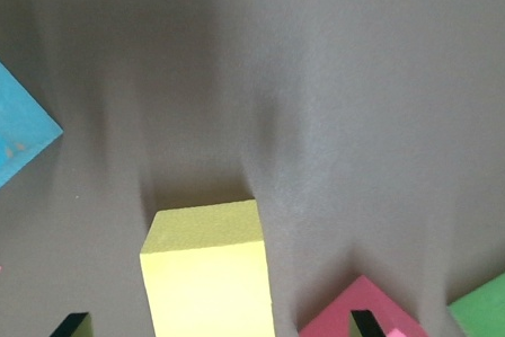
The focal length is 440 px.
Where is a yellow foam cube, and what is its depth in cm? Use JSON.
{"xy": [204, 264], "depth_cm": 20.6}
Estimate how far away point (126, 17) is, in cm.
23.3
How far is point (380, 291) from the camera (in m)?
0.269
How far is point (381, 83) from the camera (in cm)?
25.0
